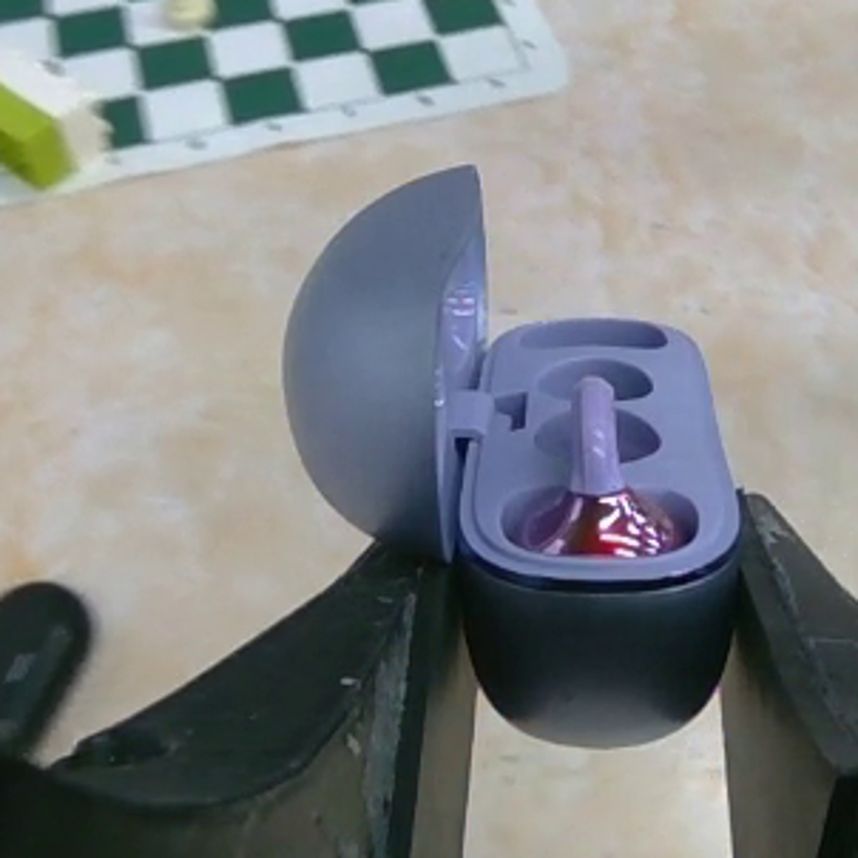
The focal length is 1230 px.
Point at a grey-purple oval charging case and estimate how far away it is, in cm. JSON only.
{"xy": [427, 407], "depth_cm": 11.0}
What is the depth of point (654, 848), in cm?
39.3
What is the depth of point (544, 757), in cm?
41.0
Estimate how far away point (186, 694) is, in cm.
8.5
